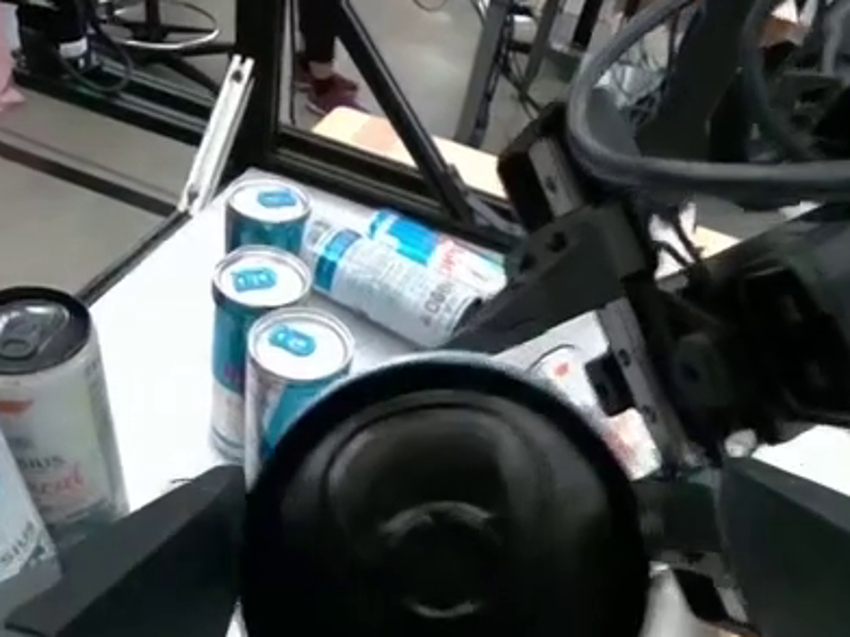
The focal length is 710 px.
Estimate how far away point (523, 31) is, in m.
2.798
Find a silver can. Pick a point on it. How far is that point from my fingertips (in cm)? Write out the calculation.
Where the fingertips would meet: pixel (485, 506), depth: about 10.9 cm
Silver can: pixel (415, 302), depth: about 53.5 cm
Forward = object depth - fingertip depth = 53.5 - 10.9 = 42.6 cm
Right of the fingertips: about -1.2 cm
Down from the fingertips: about -8.2 cm
Straight-line distance = sqrt(forward^2 + right^2 + down^2) = sqrt(42.6^2 + (-1.2)^2 + (-8.2)^2) = 43.4 cm
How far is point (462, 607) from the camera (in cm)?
9.7
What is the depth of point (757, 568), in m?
0.096
